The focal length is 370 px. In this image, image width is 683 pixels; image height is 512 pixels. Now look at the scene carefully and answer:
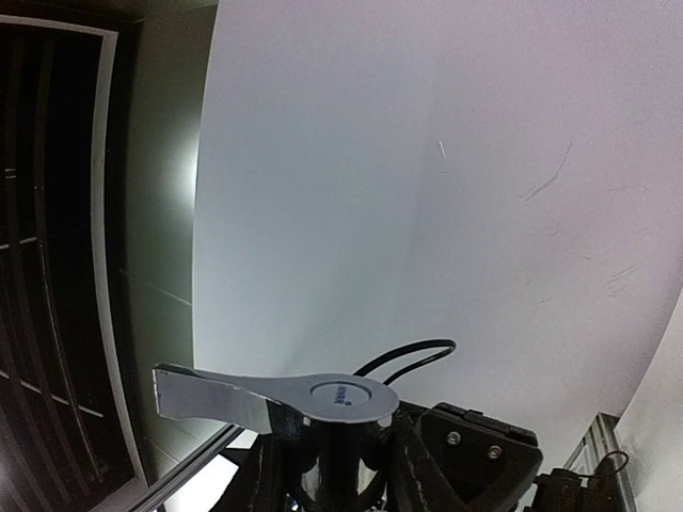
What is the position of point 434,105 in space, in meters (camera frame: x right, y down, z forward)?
(0.159, -0.240, 0.534)

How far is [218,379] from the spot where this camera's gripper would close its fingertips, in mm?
42

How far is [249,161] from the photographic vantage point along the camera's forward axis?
70.0 centimetres

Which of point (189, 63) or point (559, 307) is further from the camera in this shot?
point (189, 63)

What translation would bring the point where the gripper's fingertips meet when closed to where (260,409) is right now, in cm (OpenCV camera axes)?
(-2.3, -0.7, 0.5)

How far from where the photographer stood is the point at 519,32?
1.469 ft

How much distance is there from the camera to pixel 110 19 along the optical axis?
3.783ft

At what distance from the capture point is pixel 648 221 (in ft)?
1.39

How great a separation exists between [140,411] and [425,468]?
2.27 meters

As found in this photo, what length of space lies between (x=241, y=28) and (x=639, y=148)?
756mm

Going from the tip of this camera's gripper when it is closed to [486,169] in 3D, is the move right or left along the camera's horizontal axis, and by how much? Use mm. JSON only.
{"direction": "right", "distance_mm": 233}

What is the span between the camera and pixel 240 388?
101mm

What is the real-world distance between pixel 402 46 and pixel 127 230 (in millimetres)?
1418

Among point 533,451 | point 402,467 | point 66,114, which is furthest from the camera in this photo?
point 66,114

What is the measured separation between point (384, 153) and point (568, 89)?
1.047ft

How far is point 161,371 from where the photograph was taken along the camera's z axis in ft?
0.36

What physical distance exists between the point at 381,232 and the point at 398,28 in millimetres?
352

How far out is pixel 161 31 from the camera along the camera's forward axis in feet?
3.81

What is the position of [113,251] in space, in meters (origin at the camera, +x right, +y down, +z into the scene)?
(-1.048, -0.026, 1.541)

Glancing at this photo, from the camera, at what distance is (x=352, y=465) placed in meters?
0.07

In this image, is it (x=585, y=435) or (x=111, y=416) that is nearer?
(x=585, y=435)

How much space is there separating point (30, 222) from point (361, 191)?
58.79 inches

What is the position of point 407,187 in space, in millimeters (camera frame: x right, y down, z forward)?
(119, -113, 586)

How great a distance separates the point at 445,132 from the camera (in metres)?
0.54

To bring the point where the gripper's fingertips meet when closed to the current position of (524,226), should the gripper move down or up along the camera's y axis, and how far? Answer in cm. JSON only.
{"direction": "up", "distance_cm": 9.8}

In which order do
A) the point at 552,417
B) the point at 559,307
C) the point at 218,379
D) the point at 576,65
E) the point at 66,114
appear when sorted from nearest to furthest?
the point at 218,379
the point at 576,65
the point at 559,307
the point at 552,417
the point at 66,114

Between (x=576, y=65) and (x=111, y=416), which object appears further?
(x=111, y=416)
